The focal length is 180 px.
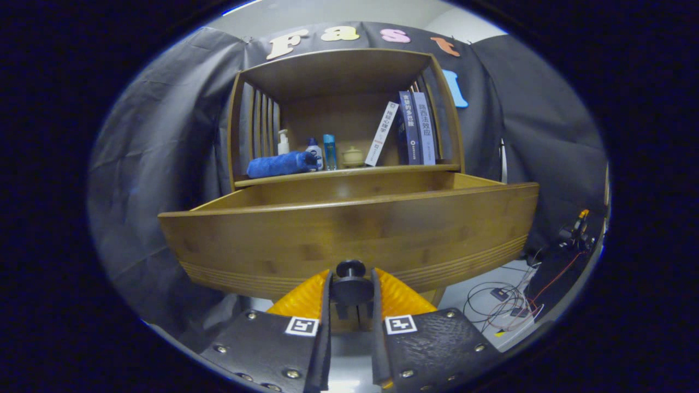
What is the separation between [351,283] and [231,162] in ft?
1.331

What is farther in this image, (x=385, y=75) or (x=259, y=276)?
(x=385, y=75)

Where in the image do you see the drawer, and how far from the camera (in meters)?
[350, 239], 0.154 meters

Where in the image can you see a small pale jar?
[352,158]

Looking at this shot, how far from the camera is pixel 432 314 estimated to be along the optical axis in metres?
0.068

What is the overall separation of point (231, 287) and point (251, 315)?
0.150 metres

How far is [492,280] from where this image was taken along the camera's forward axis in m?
0.405

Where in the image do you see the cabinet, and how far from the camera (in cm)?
(350, 71), 40.9 cm

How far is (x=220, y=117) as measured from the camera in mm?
607

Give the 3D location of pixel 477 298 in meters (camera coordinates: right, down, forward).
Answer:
(0.368, 0.321, 0.358)

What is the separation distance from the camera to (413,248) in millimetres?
159

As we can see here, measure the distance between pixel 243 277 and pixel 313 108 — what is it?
2.371 ft

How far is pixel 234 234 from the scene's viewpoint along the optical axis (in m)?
0.149

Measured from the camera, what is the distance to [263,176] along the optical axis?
1.345 feet

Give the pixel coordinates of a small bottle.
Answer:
(314,152)

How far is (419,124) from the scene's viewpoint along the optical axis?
1.390 ft

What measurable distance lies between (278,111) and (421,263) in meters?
0.773

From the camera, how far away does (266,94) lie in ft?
1.533

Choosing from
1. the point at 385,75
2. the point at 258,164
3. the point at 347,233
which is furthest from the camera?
the point at 385,75

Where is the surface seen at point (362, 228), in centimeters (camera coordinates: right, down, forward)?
(0.8, 2.5, 15.2)

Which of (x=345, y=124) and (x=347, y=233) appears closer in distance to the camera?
(x=347, y=233)

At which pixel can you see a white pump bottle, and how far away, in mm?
(283, 143), 569 mm
